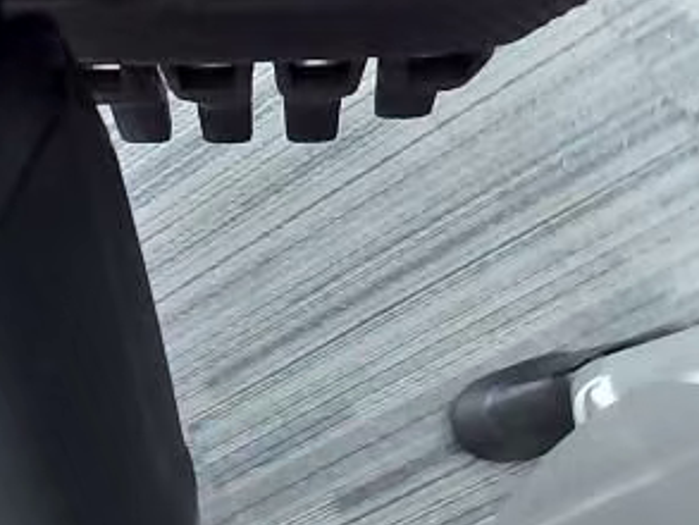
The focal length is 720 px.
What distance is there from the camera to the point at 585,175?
0.619 m

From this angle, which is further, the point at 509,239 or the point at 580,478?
the point at 509,239

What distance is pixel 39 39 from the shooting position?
5.7 cm

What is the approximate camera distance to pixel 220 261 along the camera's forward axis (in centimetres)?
67.7

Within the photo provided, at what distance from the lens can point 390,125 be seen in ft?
2.173

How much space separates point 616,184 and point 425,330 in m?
0.189

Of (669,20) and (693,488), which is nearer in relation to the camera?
(693,488)

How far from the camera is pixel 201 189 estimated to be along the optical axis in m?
0.695

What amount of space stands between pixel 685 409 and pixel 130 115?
231 mm

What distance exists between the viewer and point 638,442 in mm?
238

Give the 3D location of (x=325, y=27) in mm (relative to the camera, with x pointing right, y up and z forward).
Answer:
(-2, 24, 72)

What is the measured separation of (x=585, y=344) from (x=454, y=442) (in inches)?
5.01

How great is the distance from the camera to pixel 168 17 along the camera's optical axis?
0.215ft

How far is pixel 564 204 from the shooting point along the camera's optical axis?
61.9cm

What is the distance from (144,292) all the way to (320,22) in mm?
32

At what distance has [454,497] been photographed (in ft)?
1.973

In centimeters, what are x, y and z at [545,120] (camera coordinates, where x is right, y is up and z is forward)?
(16.1, 11.9, 63.3)

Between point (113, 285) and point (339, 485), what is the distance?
58.8 centimetres

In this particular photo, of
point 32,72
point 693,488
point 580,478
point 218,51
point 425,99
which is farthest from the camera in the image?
point 580,478

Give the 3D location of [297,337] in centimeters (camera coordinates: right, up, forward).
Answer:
(-4.7, -6.7, 64.8)

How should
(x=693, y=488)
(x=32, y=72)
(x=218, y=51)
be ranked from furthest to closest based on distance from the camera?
(x=693, y=488), (x=218, y=51), (x=32, y=72)

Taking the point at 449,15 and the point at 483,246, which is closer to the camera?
the point at 449,15

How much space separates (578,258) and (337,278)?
19.5 centimetres
